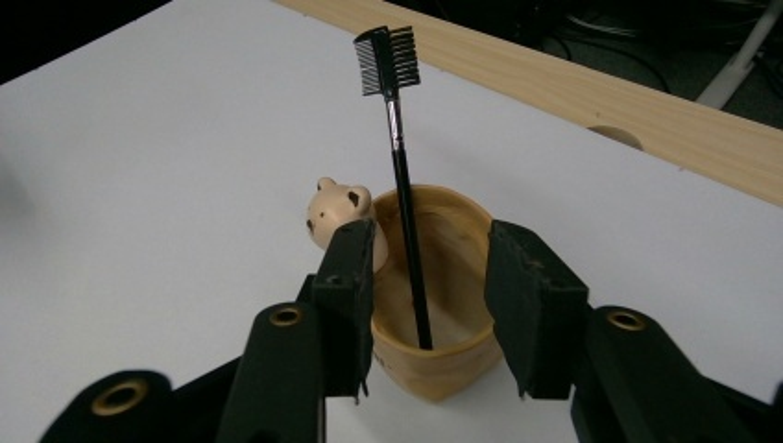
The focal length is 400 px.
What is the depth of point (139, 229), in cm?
29.2
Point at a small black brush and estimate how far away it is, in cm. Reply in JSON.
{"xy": [385, 47], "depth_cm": 14.4}
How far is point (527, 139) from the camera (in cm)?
29.4
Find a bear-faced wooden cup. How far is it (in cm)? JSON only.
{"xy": [433, 373], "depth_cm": 15.1}
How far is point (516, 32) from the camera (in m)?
1.465
